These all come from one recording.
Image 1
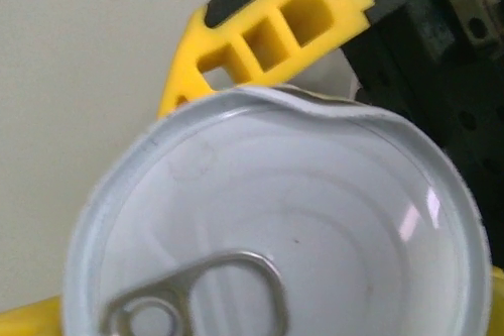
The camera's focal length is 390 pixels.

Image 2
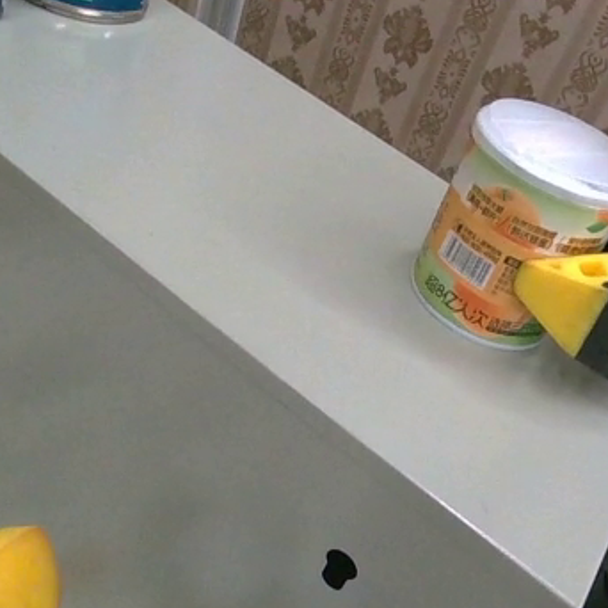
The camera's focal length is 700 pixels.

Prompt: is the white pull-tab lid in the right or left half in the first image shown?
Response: Right

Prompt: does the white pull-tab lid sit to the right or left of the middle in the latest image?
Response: Right

